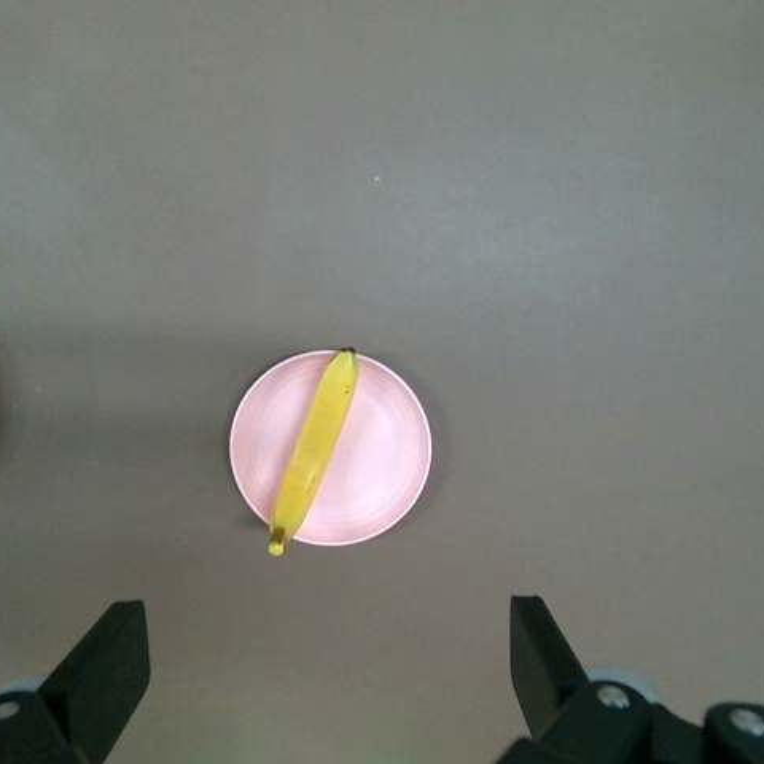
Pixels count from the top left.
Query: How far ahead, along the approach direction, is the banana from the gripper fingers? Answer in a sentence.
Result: The axial distance from the jaws to the banana is 42.2 cm.
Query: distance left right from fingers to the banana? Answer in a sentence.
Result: The left-right offset of the banana with respect to the end effector is 4.0 cm to the left.
